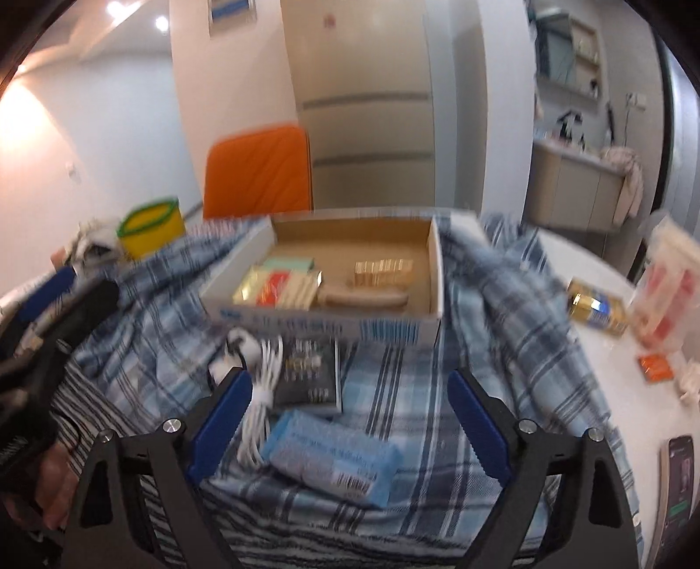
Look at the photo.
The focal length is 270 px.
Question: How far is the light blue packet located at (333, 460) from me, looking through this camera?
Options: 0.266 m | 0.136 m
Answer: 0.136 m

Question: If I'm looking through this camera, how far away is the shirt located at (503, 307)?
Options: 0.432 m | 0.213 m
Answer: 0.213 m

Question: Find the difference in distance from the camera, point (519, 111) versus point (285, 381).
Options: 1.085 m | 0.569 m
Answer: 0.569 m

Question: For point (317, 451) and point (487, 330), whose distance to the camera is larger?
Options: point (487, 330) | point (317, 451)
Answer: point (487, 330)

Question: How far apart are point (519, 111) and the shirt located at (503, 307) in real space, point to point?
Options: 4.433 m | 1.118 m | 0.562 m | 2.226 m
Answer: 1.118 m

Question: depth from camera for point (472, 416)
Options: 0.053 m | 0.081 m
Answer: 0.081 m

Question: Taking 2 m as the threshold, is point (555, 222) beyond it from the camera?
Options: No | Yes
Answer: No

